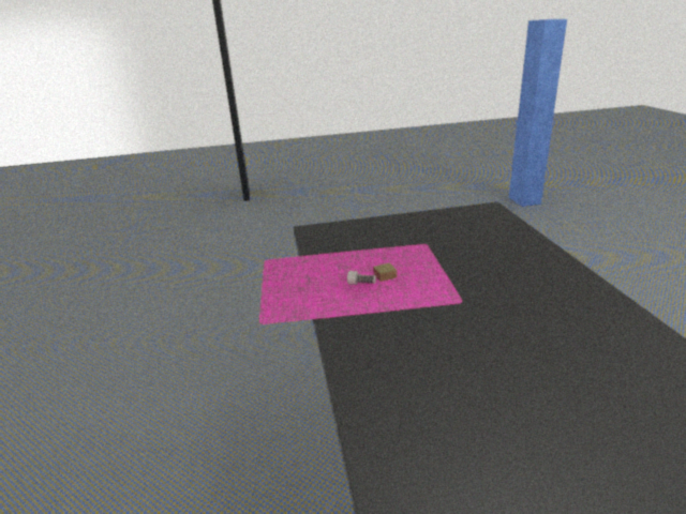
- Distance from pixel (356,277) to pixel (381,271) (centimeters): 6.2
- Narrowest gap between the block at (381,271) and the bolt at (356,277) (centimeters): 1.3
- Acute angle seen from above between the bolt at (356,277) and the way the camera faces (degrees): 74
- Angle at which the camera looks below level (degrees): 27
